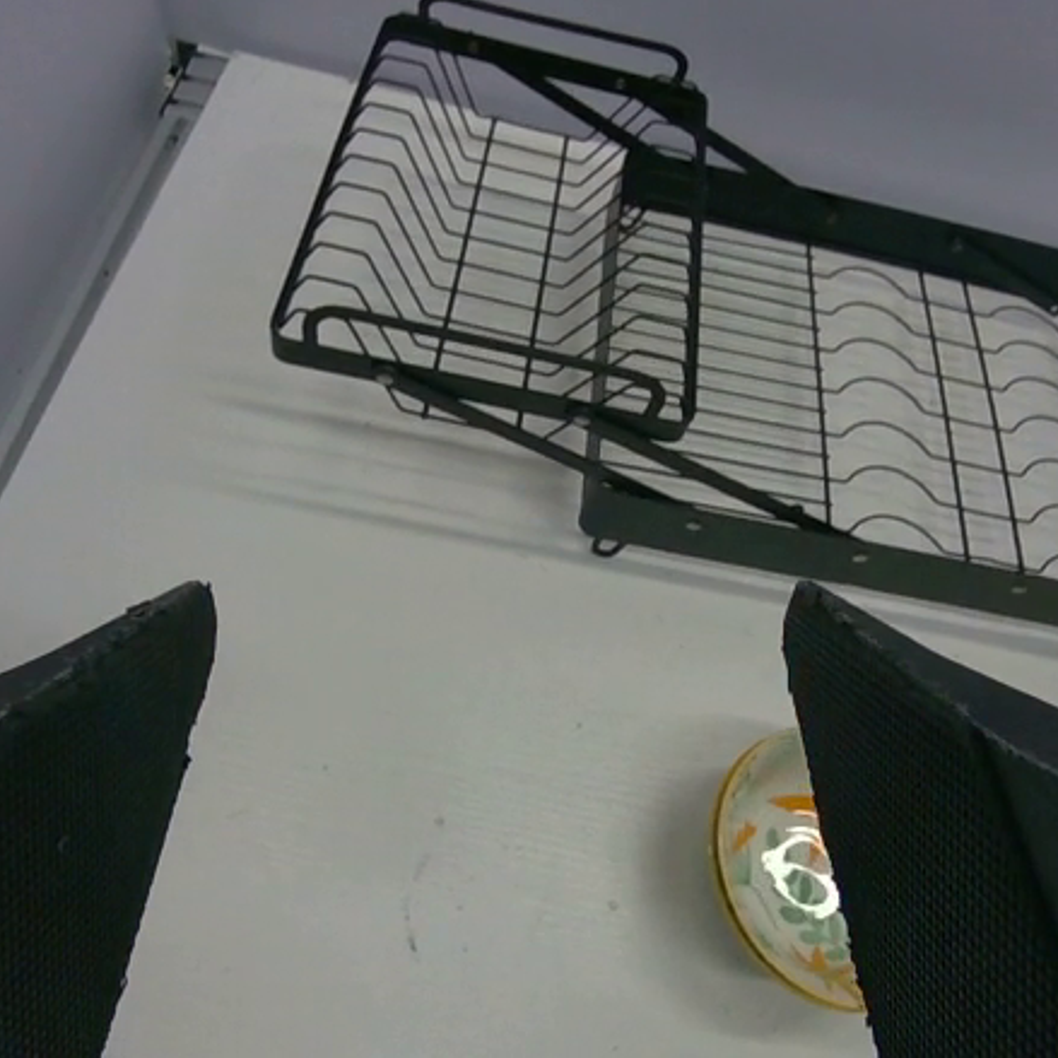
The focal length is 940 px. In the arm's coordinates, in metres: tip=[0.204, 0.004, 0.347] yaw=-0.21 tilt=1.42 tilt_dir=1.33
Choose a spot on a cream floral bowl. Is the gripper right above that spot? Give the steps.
Cream floral bowl: at (786, 878)
Going straight down, the gripper lands at: (384, 939)
Gap right in the image ≈ 0.192 m
Gap up in the image ≈ 0.028 m
Image right, in the arm's axes = (cos(yaw), sin(yaw)) = (cos(-0.21), sin(-0.21)) = (0.978, -0.208)
Image up, in the arm's axes = (-sin(yaw), cos(yaw)) = (0.208, 0.978)
Move = gap right · image right + gap up · image up = 0.192 · (0.978, -0.208) + 0.028 · (0.208, 0.978) = (0.194, -0.013) m
Target = tip + move = (0.204, 0.004) + (0.194, -0.013) = (0.398, -0.009) m
Length of the move = √(0.194² + (-0.013)²) = 0.194 m
Lined up (within 0.02 m)? 0.194 ≥ 0.02, so no
